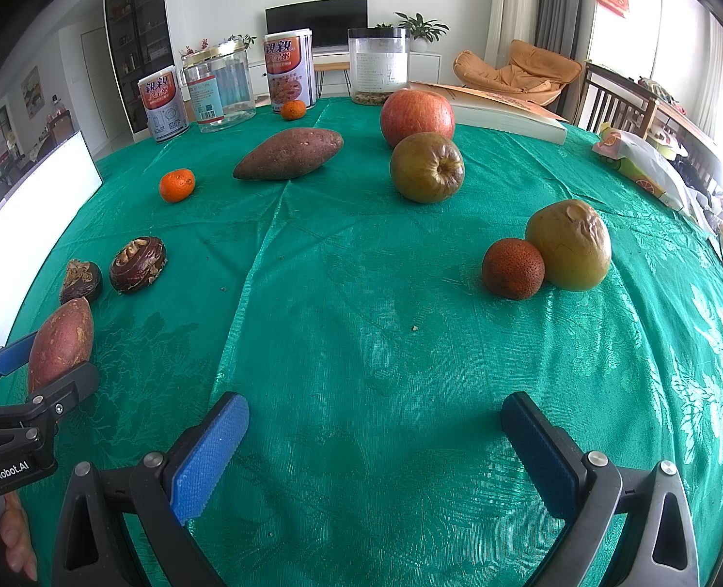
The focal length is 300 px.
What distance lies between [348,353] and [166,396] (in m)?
0.09

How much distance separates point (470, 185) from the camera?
0.21 meters

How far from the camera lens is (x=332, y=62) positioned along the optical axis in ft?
6.29

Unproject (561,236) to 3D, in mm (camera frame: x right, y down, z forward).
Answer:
(95, -29, 119)

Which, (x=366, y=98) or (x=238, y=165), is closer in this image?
(x=238, y=165)

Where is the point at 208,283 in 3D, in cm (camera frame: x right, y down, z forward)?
(-8.7, -0.7, 15.4)

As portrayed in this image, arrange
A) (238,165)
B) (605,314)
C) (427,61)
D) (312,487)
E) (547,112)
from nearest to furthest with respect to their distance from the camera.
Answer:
(312,487) → (605,314) → (238,165) → (547,112) → (427,61)

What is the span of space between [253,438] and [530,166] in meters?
0.30

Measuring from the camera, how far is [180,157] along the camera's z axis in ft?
0.94

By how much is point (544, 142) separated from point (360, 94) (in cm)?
25.1

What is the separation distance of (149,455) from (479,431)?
0.12 m

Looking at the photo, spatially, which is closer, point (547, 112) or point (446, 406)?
point (446, 406)

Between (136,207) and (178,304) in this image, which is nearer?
(178,304)

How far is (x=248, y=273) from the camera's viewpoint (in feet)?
0.51

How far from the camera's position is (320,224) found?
0.588 ft

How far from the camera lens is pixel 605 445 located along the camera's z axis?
0.09 metres

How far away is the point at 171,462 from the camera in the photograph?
6.0 cm

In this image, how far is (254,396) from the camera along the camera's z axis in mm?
113

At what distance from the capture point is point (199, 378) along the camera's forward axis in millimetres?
118

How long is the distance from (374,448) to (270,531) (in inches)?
2.03

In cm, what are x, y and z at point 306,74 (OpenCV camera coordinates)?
(-7.6, -29.0, 31.2)

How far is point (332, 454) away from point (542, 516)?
87 millimetres

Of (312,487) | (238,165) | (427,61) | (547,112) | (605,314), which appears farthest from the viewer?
(427,61)
